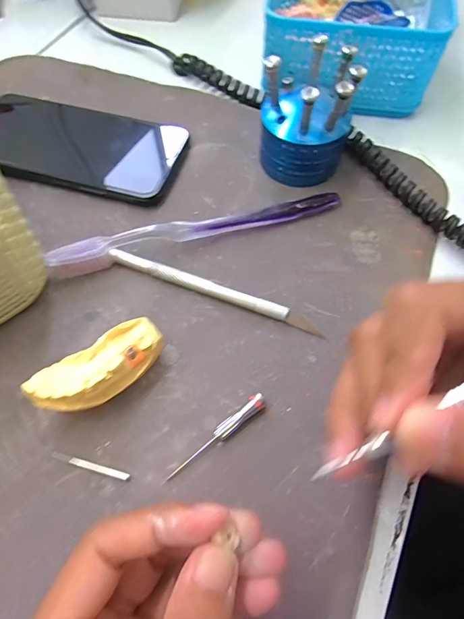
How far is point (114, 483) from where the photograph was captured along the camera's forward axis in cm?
18.5

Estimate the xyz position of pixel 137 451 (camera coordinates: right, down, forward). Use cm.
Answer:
(-4.7, 7.1, 19.2)

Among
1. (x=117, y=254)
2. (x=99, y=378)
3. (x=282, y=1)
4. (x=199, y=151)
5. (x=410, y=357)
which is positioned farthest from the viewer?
(x=282, y=1)

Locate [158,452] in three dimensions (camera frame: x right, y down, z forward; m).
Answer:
(-0.037, 0.071, 0.192)

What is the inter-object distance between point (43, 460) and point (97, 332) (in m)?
0.07

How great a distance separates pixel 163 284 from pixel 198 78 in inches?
7.86

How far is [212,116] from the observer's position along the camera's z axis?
0.30 meters

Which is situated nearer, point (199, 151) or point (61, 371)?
point (61, 371)

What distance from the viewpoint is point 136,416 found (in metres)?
0.20

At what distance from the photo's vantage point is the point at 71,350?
8.45 inches

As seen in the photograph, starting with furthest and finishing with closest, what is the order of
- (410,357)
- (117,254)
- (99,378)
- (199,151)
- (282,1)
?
(282,1), (199,151), (117,254), (99,378), (410,357)

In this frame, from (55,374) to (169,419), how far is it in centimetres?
6.0

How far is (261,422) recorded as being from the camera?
7.76 inches

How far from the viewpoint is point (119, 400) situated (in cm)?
20.3

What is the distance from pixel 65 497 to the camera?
0.18 metres

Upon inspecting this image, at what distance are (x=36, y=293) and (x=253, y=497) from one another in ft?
0.54

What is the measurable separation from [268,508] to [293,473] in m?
0.02

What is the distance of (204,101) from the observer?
1.015 ft

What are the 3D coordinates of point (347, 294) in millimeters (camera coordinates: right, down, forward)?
(69, -9, 231)

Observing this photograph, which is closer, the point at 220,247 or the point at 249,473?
the point at 249,473

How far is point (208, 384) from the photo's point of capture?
0.21 meters

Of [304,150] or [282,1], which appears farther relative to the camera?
[282,1]

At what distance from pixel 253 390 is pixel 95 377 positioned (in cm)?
8.0
